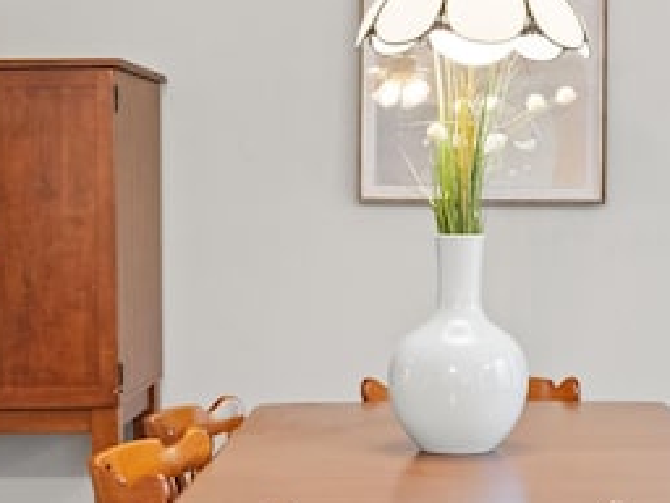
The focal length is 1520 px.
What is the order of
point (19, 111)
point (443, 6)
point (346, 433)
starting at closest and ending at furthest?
1. point (443, 6)
2. point (346, 433)
3. point (19, 111)

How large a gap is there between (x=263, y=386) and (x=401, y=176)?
0.79 meters

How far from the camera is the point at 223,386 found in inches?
189

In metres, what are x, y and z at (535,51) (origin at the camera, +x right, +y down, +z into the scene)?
(0.39, -0.39, 2.96)

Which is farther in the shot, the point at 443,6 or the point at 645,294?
the point at 645,294

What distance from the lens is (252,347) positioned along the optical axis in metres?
4.79

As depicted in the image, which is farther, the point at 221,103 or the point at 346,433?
the point at 221,103

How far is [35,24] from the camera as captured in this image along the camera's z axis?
481cm

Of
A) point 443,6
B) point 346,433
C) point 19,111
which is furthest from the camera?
point 19,111

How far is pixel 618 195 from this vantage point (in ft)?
15.4

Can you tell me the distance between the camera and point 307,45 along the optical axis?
475 centimetres

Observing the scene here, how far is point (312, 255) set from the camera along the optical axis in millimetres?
4763

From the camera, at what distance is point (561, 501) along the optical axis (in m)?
2.58

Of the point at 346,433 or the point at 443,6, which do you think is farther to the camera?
the point at 346,433

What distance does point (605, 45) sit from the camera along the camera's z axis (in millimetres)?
4666

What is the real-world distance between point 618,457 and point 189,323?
207cm

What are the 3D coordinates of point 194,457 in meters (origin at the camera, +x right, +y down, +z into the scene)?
(-0.28, 0.42, 3.11)

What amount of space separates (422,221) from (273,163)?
0.50 m

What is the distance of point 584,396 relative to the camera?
470cm

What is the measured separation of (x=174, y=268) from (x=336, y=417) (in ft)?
4.28

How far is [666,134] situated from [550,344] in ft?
2.46

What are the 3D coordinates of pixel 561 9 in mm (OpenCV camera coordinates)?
(440, -471, 2920)

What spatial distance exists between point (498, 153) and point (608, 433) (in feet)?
4.92
